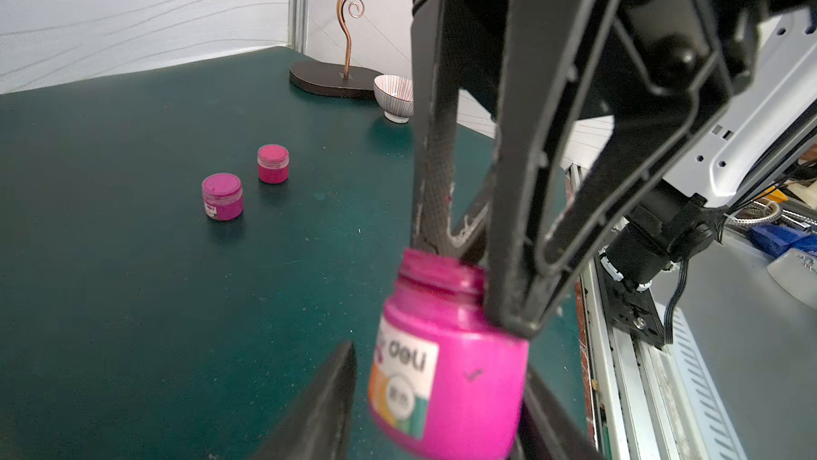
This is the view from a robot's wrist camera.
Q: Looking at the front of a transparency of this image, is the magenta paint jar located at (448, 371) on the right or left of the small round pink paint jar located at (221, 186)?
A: right
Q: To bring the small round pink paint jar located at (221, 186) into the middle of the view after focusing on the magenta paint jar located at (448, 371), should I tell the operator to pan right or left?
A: left
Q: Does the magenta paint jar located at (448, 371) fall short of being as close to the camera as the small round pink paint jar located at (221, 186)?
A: no
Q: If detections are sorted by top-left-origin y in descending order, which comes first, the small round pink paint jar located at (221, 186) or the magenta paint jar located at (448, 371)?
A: the magenta paint jar
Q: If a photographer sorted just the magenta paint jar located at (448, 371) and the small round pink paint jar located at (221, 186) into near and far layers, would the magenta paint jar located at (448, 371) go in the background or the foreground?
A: the foreground
